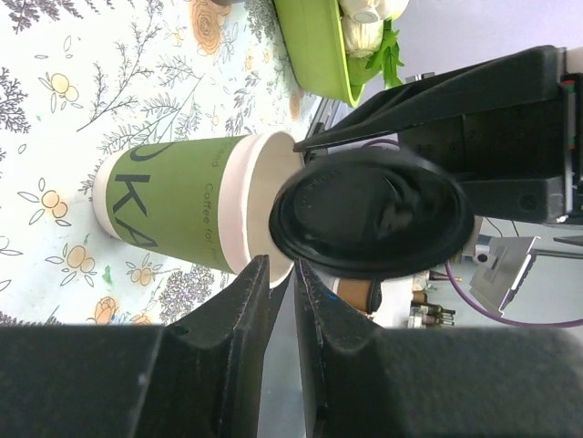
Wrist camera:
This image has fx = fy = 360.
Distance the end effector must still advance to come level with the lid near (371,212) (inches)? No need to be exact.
Around 1 in forward.
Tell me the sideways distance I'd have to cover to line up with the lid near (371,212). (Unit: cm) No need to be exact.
About 4 cm right, I think.
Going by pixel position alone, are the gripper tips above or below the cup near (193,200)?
The gripper tips appear below the cup near (193,200) in the 2D image.
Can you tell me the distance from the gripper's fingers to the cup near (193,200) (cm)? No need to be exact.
Around 5 cm to the cup near (193,200).
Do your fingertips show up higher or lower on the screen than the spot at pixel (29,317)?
In the frame, the fingertips appear higher than the spot at pixel (29,317).
